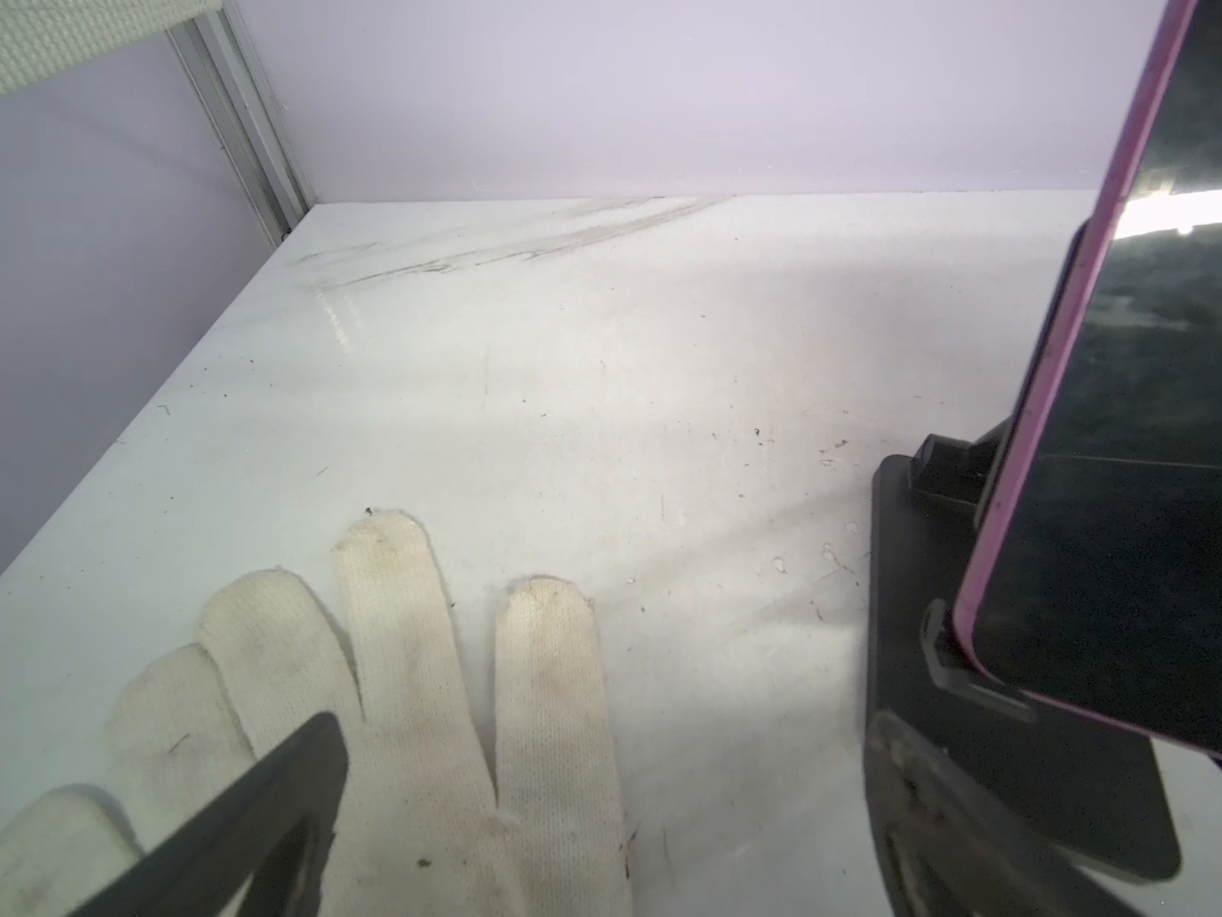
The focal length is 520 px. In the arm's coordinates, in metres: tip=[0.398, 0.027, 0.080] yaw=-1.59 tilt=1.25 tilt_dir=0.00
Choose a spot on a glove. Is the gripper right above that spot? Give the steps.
Glove: pixel (412, 698)
Where the gripper would land: (623, 819)
Offset right in the picture ≈ -0.063 m
Offset up in the picture ≈ 0.029 m
Picture right, in the arm's axes = (cos(yaw), sin(yaw)) = (cos(-1.59), sin(-1.59)) = (-0.019, -1.000)
Picture up, in the arm's axes = (-sin(yaw), cos(yaw)) = (1.000, -0.019)
Move = offset right × picture right + offset up × picture up = -0.063 × (-0.019, -1.000) + 0.029 × (1.000, -0.019) = (0.030, 0.062) m
Target = tip + move = (0.398, 0.027) + (0.030, 0.062) = (0.428, 0.089) m
Length of the move = √(0.030² + 0.062²) = 0.069 m
Lined up (within 0.02 m)? 0.069 ≥ 0.02, so no
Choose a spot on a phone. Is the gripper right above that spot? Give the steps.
Phone: pixel (1198, 476)
Where the gripper would land: (623, 819)
Offset right in the picture ≈ 0.113 m
Offset up in the picture ≈ 0.033 m
Picture right, in the arm's axes = (cos(yaw), sin(yaw)) = (cos(-1.59), sin(-1.59)) = (-0.019, -1.000)
Picture up, in the arm's axes = (-sin(yaw), cos(yaw)) = (1.000, -0.019)
Move = offset right × picture right + offset up × picture up = 0.113 × (-0.019, -1.000) + 0.033 × (1.000, -0.019) = (0.031, -0.114) m
Target = tip + move = (0.398, 0.027) + (0.031, -0.114) = (0.429, -0.087) m
Length of the move = √(0.031² + (-0.114)²) = 0.118 m
Lined up (within 0.02 m)? 0.118 ≥ 0.02, so no
